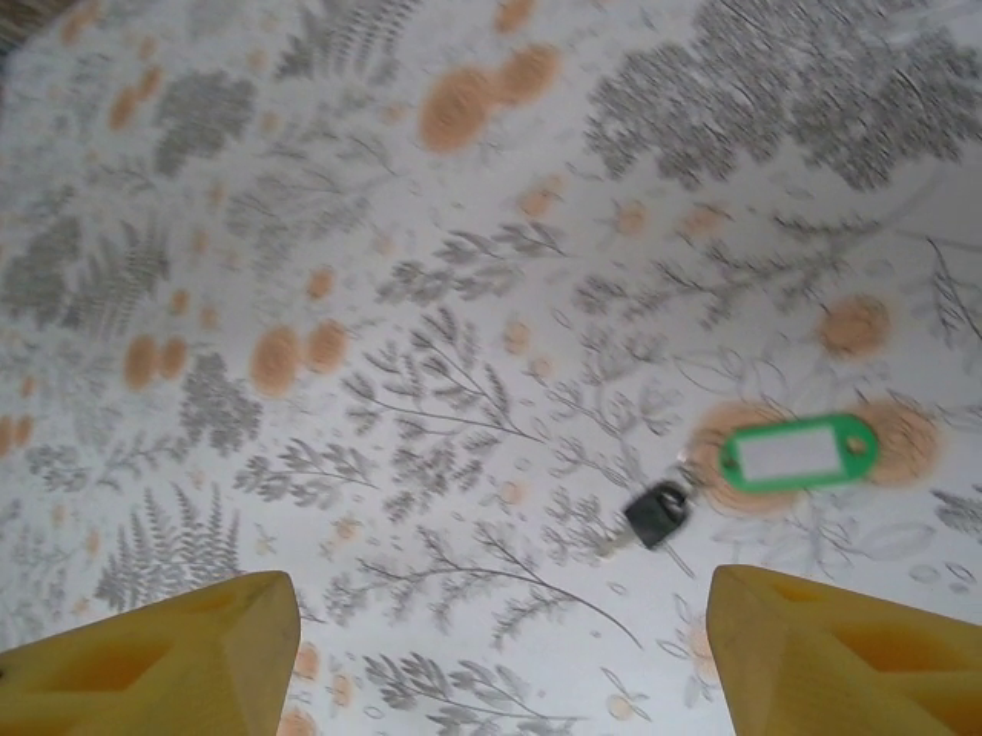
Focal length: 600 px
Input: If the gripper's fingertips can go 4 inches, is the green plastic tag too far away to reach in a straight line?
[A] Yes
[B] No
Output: [A] Yes
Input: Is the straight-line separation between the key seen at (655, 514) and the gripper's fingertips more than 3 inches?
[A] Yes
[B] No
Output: [A] Yes
